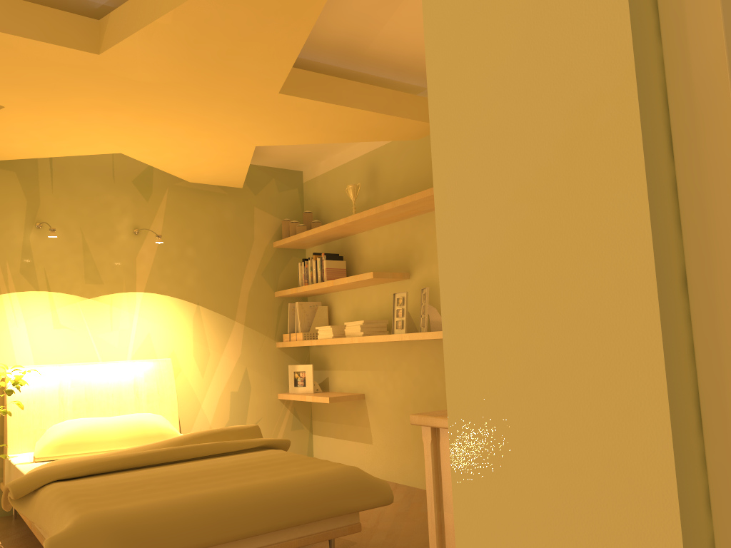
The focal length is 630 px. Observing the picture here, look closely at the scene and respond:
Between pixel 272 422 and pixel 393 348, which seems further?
pixel 272 422

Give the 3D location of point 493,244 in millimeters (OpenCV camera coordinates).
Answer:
(175, -41, 866)

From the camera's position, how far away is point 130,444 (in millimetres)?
3556

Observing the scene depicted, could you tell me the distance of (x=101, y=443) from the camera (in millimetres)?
3502

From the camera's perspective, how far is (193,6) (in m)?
2.26

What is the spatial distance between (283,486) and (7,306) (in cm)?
257

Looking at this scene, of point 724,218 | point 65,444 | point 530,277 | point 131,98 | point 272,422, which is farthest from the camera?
point 272,422

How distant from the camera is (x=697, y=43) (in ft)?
2.31

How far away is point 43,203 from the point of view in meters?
4.14

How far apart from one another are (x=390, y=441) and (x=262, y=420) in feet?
3.70

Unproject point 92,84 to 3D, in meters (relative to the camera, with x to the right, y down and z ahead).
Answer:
(-1.24, -0.86, 2.87)

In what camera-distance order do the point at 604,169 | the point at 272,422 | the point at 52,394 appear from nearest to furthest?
the point at 604,169 < the point at 52,394 < the point at 272,422

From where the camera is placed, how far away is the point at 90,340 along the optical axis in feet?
13.8

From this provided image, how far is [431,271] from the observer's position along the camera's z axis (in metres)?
3.97

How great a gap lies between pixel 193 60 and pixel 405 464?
278 centimetres

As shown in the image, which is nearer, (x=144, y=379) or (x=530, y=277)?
(x=530, y=277)

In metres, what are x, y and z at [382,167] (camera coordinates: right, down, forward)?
(0.12, -0.75, 4.42)

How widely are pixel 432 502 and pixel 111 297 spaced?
326cm

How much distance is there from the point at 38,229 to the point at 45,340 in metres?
0.72

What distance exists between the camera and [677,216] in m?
0.72

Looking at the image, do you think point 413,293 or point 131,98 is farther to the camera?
point 413,293

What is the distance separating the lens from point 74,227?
424 cm

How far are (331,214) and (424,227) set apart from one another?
1.12m
